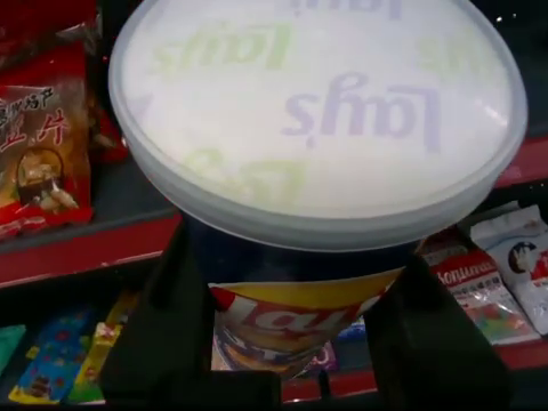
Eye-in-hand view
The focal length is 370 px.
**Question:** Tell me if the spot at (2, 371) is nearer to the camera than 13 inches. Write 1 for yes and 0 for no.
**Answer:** 0

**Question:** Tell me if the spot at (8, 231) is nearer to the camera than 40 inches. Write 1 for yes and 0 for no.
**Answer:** 1

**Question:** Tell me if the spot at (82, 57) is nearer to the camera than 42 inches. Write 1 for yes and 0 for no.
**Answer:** 1

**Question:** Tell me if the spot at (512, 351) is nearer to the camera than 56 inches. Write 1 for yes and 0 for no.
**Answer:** 1

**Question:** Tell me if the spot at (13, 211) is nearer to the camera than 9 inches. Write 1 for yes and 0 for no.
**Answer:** 0

